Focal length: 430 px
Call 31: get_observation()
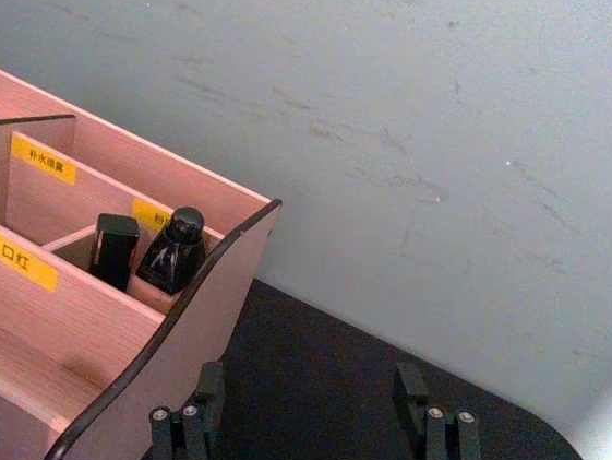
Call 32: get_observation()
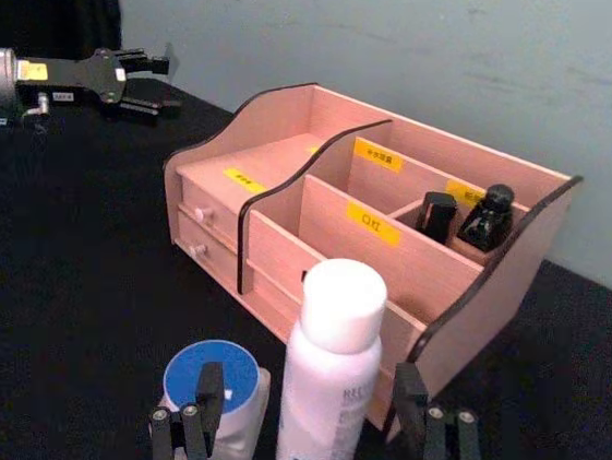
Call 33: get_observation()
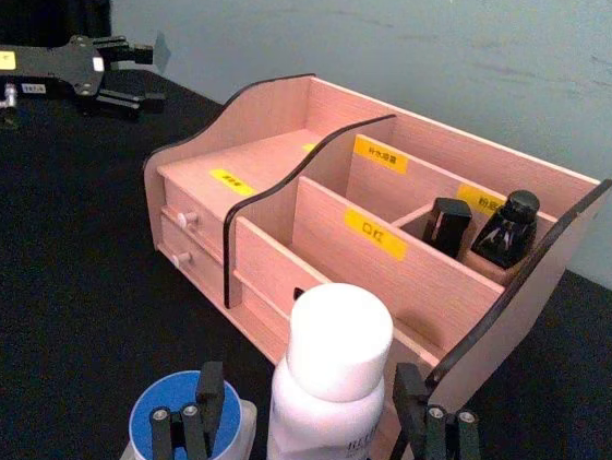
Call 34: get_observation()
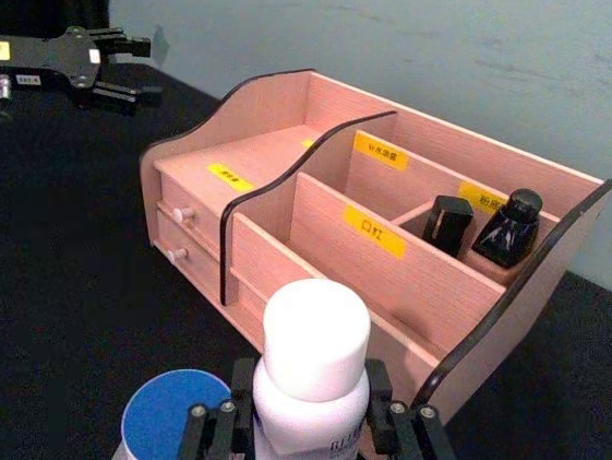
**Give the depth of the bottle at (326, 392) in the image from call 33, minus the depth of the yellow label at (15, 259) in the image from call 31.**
-5.3 cm.

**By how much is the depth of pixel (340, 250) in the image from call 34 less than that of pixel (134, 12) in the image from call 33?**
55.0 cm.

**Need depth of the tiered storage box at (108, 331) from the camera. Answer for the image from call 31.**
Around 20.4 cm.

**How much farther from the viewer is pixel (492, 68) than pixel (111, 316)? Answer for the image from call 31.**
Around 14.8 cm.

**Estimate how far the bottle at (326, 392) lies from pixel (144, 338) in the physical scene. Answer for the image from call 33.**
Around 20.3 cm.

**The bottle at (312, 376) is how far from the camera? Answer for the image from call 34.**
Around 12.2 cm.

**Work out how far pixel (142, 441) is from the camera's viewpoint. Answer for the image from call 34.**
Around 18.8 cm.

